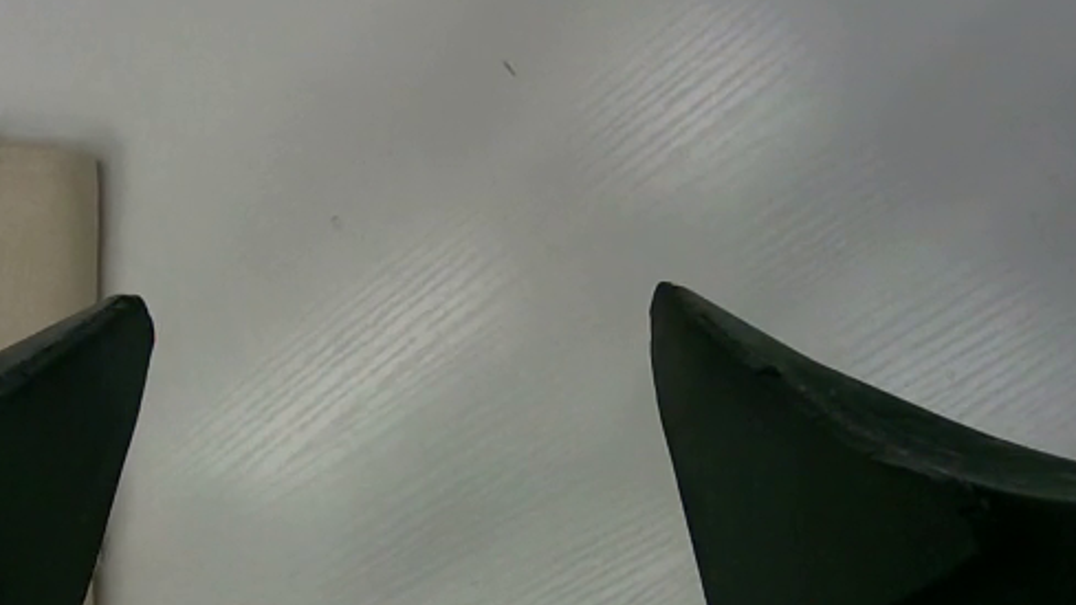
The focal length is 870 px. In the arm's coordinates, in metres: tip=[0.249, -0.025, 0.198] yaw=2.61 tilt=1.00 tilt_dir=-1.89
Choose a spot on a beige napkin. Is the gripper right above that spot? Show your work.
Beige napkin: pixel (5, 210)
Spot straight below the gripper: (572, 294)
Offset right in the image ≈ -0.230 m
Offset up in the image ≈ 0.038 m
Image right, in the arm's axes = (cos(yaw), sin(yaw)) = (cos(2.61), sin(2.61)) = (-0.862, 0.507)
Image up, in the arm's axes = (-sin(yaw), cos(yaw)) = (-0.507, -0.862)
Move = offset right × image right + offset up × image up = -0.230 × (-0.862, 0.507) + 0.038 × (-0.507, -0.862) = (0.179, -0.149) m
New position = tip + move = (0.249, -0.025) + (0.179, -0.149) = (0.428, -0.174) m
Distance to move = √(0.179² + (-0.149)²) = 0.233 m
Lined up (within 0.02 m)? 0.233 ≥ 0.02, so no
